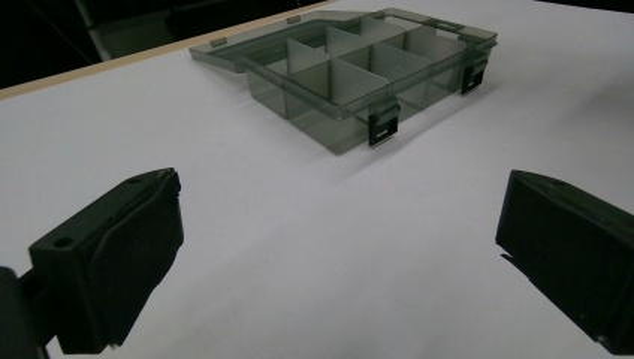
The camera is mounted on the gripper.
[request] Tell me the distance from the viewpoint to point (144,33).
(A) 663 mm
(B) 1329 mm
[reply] (B) 1329 mm
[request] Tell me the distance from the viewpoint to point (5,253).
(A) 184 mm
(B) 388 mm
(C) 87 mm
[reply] (A) 184 mm
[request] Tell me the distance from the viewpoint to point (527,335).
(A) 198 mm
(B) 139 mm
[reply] (B) 139 mm
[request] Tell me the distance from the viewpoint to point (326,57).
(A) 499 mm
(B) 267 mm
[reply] (B) 267 mm
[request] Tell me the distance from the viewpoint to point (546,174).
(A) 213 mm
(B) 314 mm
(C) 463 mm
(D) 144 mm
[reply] (A) 213 mm
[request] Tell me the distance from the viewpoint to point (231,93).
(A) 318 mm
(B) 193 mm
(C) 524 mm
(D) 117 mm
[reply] (A) 318 mm
